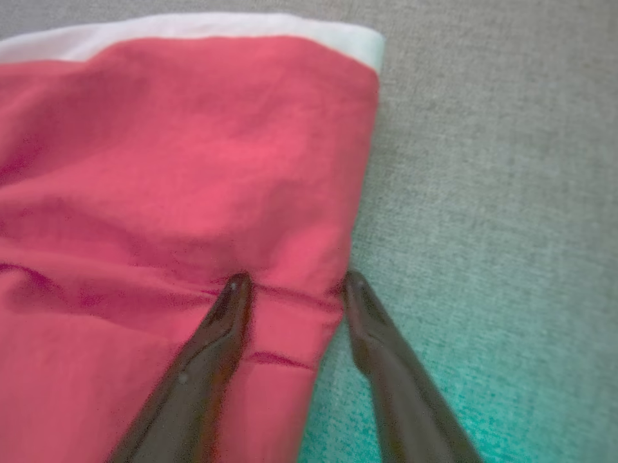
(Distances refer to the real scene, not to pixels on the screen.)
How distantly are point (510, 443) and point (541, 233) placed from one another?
0.206ft

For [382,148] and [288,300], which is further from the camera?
[382,148]

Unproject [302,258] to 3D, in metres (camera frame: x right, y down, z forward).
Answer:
(-0.002, 0.008, 0.094)

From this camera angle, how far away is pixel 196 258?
3.69 inches

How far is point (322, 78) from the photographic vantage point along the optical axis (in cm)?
9.4

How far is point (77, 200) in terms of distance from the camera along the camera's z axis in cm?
9.7

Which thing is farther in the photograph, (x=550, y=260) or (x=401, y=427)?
(x=550, y=260)

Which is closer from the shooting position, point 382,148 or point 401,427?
point 401,427

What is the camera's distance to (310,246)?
0.310 ft

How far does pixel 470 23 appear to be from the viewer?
0.429 feet

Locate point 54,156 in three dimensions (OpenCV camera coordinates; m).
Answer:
(-0.086, -0.025, 0.102)

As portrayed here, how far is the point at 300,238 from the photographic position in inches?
3.76

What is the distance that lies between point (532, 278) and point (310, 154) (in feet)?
0.251

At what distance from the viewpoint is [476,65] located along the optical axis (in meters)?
0.123

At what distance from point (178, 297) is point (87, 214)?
1.57 inches

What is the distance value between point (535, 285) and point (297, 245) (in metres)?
0.073

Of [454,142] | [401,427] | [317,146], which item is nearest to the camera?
[401,427]

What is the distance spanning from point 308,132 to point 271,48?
0.027 metres

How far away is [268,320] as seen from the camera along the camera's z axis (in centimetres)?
9.3

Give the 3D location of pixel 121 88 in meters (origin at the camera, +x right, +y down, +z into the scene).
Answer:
(-0.059, -0.045, 0.099)

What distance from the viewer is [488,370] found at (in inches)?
3.61

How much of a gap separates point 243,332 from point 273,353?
0.011 m

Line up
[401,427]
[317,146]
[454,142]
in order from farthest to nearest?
[454,142]
[317,146]
[401,427]
